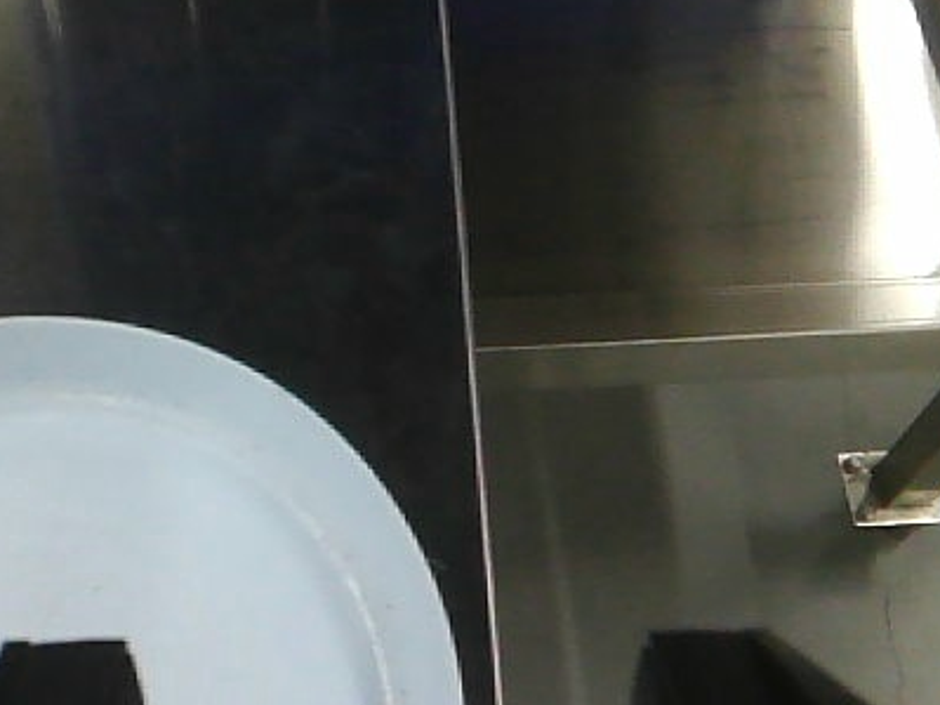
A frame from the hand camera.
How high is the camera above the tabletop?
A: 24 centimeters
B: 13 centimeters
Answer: A
